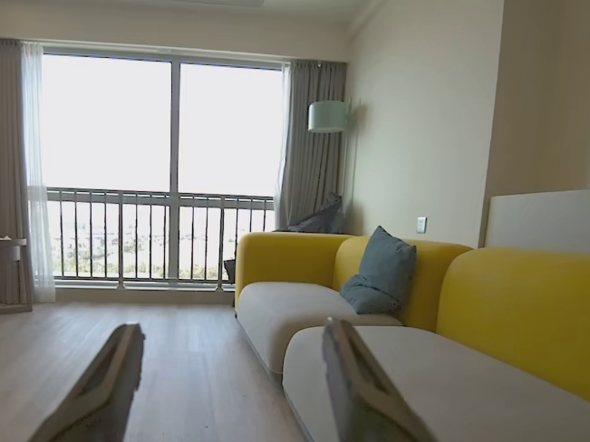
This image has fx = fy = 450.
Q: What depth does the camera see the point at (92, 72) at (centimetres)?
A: 348.2cm
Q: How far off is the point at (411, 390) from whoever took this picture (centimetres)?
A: 102.7cm
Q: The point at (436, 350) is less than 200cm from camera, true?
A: yes
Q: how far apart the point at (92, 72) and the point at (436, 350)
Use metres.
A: 3.303m
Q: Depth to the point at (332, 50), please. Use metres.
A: 3.696m
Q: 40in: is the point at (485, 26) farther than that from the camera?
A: yes
